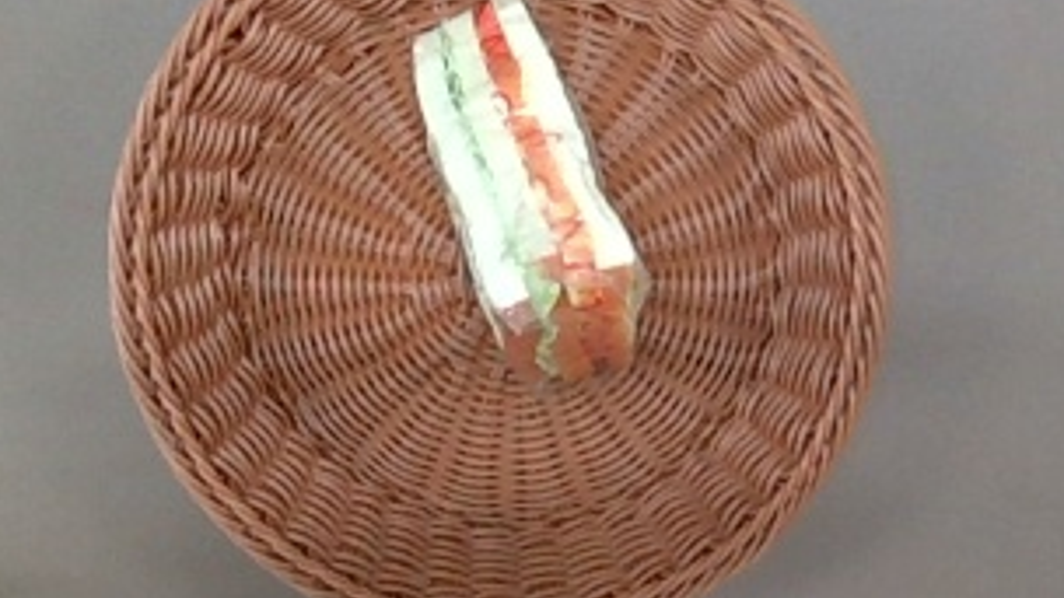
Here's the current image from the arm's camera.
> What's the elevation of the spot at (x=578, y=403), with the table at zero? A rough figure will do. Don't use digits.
Sixteen millimetres.
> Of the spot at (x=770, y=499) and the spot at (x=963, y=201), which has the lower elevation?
The spot at (x=963, y=201).
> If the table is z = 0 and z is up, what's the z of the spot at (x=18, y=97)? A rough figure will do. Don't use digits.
Zero millimetres.
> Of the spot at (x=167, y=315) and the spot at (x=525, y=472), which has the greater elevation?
The spot at (x=167, y=315).
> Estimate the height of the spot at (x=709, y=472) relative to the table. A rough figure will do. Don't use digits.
Twenty-four millimetres.
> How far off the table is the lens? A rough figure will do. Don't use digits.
Five hundred sixty-four millimetres.
